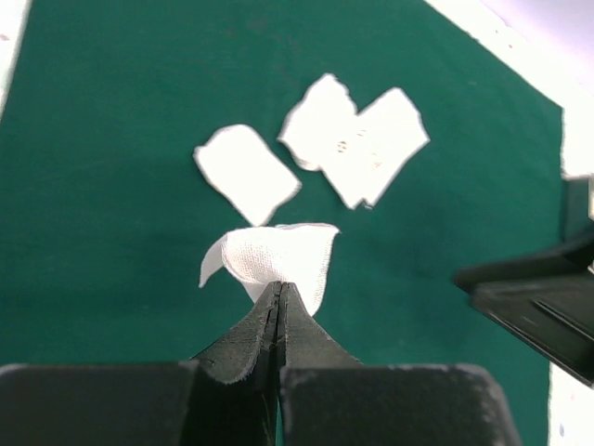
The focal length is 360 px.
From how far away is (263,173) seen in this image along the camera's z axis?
0.848 feet

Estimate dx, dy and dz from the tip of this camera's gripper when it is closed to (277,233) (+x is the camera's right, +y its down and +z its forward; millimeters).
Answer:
(-3, -21, 1)

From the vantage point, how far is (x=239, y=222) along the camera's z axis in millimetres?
252

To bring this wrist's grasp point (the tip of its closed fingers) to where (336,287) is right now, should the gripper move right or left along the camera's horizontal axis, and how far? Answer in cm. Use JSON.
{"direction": "right", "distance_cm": 3.5}

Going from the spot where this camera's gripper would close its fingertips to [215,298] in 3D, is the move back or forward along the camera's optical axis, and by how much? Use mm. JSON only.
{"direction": "forward", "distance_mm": 94}

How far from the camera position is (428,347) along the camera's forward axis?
350mm

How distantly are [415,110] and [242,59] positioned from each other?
0.589ft

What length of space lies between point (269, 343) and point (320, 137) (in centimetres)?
22.4

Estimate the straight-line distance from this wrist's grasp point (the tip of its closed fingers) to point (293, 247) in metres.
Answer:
0.02

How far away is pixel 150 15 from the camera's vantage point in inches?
8.87

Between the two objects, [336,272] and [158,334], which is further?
[336,272]

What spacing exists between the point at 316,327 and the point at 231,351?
0.03 meters

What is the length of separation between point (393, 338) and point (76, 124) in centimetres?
29.1

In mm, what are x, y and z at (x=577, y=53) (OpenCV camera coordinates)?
(381, -239, 496)

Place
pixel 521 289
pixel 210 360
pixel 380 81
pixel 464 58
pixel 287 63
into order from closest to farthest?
pixel 210 360 < pixel 521 289 < pixel 287 63 < pixel 380 81 < pixel 464 58

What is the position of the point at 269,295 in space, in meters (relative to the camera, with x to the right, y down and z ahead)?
(-0.011, 0.023, 0.124)

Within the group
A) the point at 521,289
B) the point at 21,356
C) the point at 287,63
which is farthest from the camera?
the point at 287,63

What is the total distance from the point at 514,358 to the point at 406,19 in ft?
1.31

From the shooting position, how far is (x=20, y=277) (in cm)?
18.7

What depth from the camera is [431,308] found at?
35.4cm

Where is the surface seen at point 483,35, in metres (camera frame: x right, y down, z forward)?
(0.212, -0.223, 0.421)

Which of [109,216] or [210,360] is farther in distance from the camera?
[109,216]

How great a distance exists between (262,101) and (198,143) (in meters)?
0.06

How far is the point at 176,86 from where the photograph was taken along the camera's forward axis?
232 mm

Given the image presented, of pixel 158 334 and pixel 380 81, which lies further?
pixel 380 81

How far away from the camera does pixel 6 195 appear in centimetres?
18.5

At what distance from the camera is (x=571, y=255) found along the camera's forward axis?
0.813 feet
